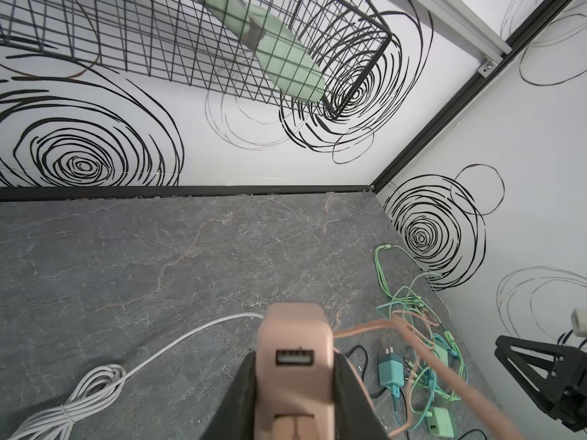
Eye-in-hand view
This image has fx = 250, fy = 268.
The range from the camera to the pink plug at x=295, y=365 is 3.0 in.
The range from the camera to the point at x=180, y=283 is 15.4 in.
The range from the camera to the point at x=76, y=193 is 16.2 in.
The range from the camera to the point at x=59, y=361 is 11.3 in.
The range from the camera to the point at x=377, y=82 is 20.0 in.
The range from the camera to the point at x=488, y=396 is 21.7 in.
